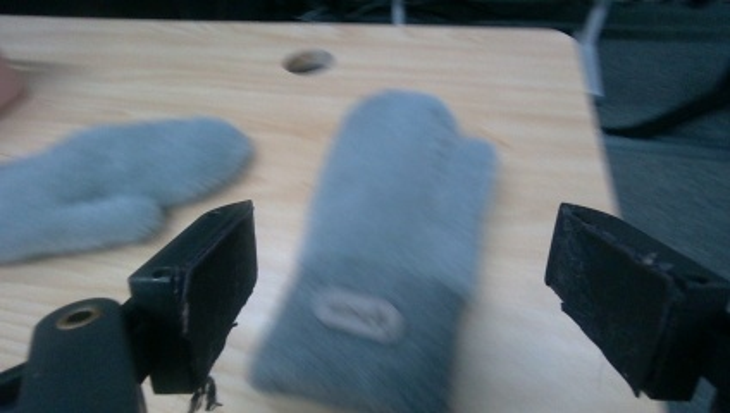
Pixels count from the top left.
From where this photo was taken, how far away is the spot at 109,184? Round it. 0.24 m.
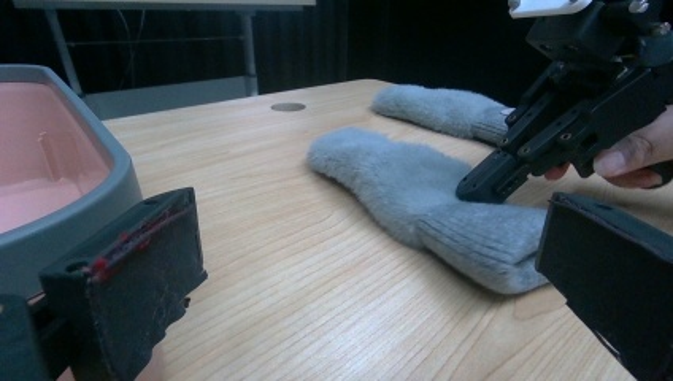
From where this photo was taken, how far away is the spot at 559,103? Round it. 0.22 m.
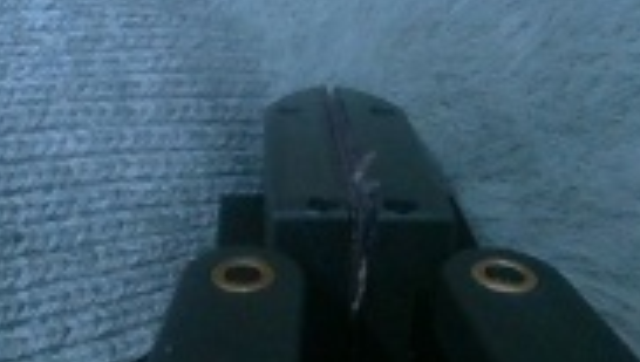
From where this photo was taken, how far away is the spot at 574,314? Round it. 0.07 m.
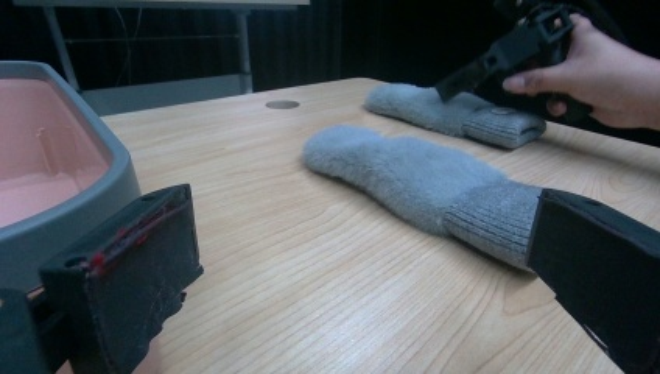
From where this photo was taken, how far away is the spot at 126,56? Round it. 1.58 m.
